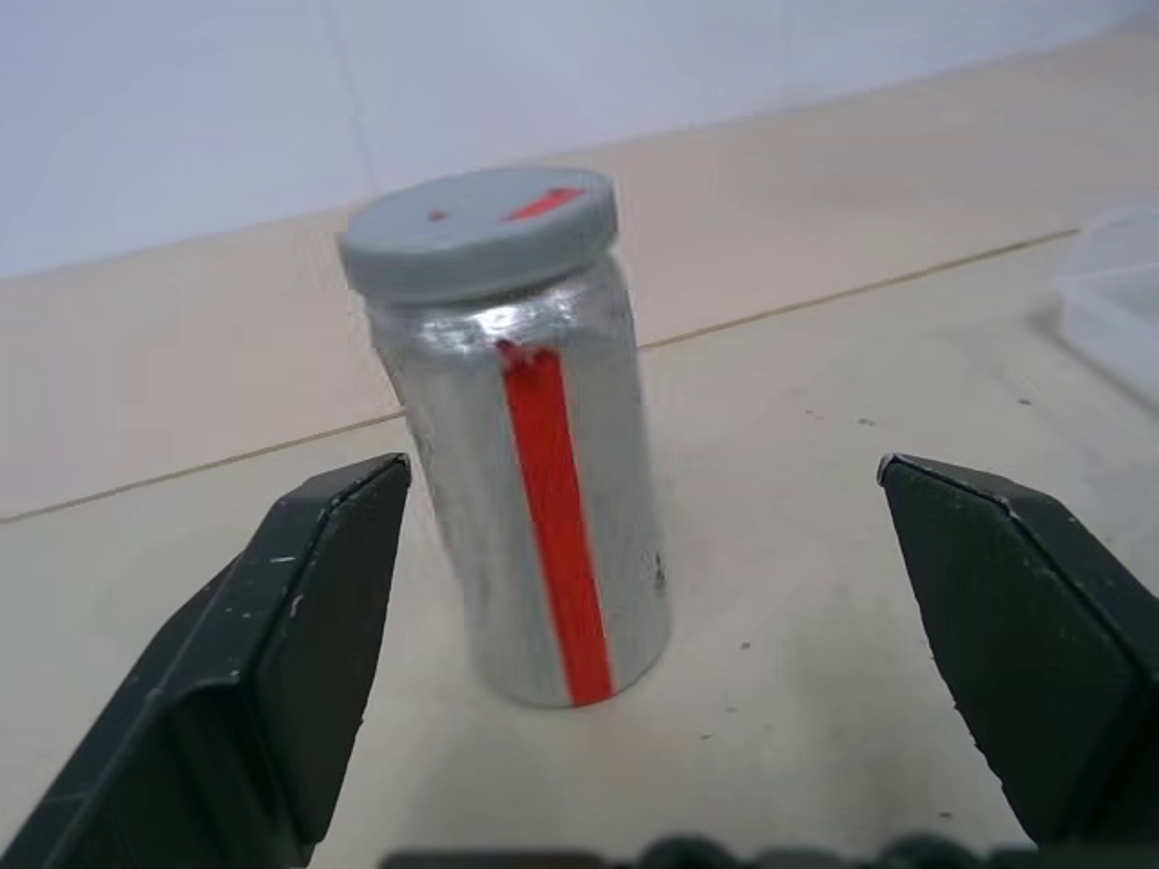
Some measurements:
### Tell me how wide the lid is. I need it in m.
0.018 m

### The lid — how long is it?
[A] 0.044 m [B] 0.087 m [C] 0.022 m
[A]

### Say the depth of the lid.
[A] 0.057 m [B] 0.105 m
[B]

